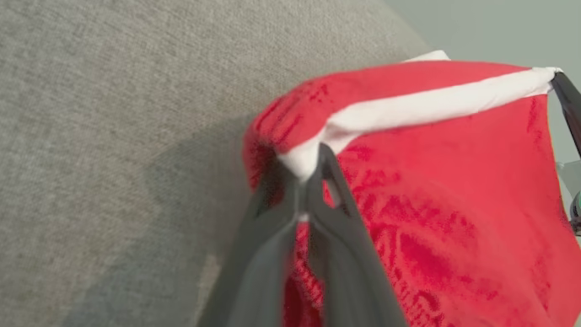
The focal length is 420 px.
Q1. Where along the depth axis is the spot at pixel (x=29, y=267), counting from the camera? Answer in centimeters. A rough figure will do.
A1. about 9 cm

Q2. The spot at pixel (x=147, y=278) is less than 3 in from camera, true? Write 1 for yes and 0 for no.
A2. 0

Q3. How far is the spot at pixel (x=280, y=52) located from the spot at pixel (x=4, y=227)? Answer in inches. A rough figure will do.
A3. about 5 in

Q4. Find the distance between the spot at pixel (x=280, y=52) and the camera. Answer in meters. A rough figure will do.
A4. about 0.17 m

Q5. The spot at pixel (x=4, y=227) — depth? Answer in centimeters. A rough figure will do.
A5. about 9 cm

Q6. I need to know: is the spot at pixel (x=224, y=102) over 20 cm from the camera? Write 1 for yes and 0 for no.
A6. 0

